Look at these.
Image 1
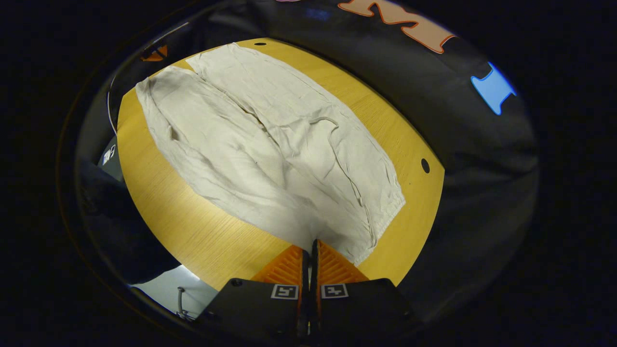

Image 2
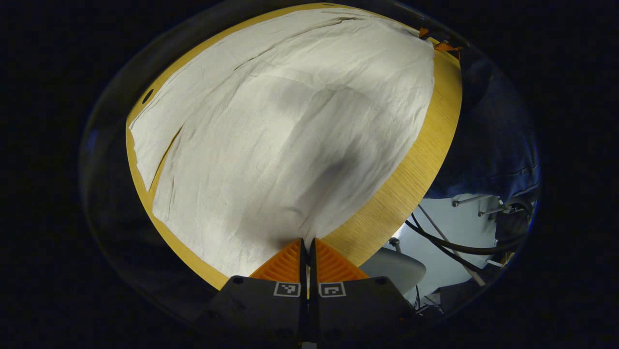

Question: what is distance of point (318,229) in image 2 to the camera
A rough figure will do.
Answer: Approximately 5in.

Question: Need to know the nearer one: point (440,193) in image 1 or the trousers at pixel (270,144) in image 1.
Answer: the trousers at pixel (270,144) in image 1

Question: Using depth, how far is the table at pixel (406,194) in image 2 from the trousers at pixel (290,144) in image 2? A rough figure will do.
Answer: Estimated: 5in.

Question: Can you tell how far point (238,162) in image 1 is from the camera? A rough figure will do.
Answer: Roughly 9in from the viewpoint.

